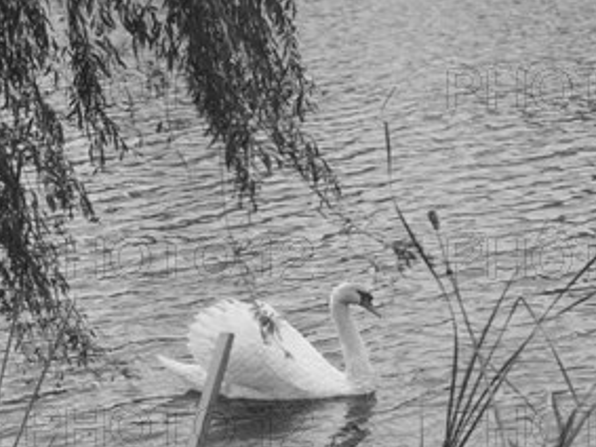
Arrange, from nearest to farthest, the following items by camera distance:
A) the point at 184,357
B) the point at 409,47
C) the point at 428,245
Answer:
1. the point at 184,357
2. the point at 428,245
3. the point at 409,47

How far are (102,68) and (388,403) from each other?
4.87m

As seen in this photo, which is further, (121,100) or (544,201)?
(121,100)

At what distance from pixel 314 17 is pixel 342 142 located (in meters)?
16.0

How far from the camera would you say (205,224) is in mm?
20123

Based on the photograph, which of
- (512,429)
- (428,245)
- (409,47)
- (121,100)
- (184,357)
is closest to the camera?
(512,429)

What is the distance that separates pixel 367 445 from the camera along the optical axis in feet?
43.9

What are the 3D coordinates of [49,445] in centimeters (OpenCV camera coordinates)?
(-178, 160, 1317)

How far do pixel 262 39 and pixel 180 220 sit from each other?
10.6m

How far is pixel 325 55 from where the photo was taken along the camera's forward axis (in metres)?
34.2

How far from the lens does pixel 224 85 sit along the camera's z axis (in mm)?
9907

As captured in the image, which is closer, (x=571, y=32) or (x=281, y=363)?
(x=281, y=363)

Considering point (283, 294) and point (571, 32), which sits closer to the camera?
point (283, 294)

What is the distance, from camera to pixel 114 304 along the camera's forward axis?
670 inches

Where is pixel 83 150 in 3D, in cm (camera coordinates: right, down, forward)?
(-285, -96, 2423)

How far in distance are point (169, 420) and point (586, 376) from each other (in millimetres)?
3223

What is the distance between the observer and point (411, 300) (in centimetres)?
1691

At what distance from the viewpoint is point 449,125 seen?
84.2ft

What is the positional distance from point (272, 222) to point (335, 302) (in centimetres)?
507

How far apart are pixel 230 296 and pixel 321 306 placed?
33.9 inches

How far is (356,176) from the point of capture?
22.5 metres

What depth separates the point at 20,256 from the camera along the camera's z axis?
399 inches

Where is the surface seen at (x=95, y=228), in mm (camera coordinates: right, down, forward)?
(-2217, 58, 20081)
